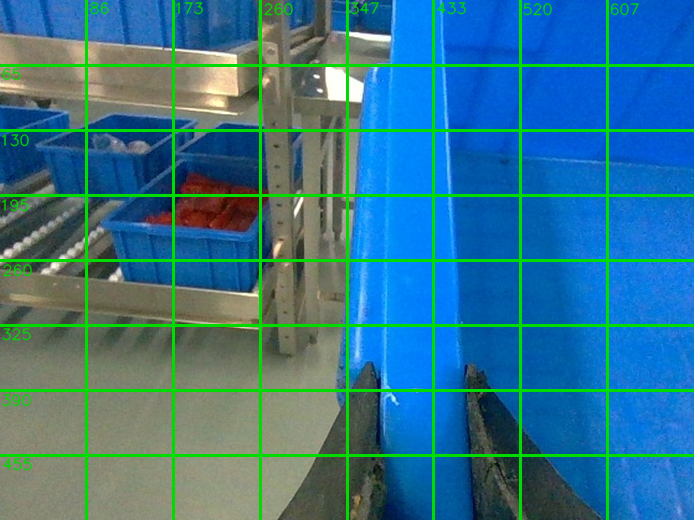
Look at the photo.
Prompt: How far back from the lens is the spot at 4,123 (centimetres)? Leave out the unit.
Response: 186.0

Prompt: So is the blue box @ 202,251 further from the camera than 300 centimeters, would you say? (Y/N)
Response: N

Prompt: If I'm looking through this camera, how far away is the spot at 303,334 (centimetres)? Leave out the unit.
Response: 154.8

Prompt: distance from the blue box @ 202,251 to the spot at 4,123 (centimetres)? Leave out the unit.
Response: 121.8

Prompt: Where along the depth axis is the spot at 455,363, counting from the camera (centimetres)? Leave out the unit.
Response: 8.8

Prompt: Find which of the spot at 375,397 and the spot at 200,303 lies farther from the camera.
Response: spot at 200,303

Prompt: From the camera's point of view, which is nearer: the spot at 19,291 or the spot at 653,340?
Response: spot at 653,340

